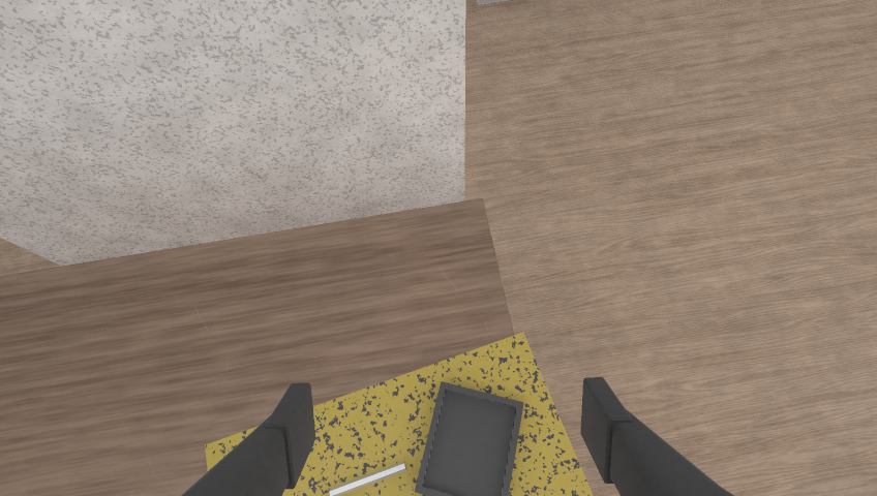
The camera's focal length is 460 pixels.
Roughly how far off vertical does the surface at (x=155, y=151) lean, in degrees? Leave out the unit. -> 0
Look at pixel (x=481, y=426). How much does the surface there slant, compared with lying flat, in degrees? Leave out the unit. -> 0
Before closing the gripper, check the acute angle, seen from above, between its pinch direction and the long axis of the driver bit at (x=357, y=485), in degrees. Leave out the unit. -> 18
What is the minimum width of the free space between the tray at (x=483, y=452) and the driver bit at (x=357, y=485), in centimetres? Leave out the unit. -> 1.3
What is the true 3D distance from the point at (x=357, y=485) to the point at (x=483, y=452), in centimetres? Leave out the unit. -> 12.5
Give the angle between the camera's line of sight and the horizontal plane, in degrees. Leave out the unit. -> 66
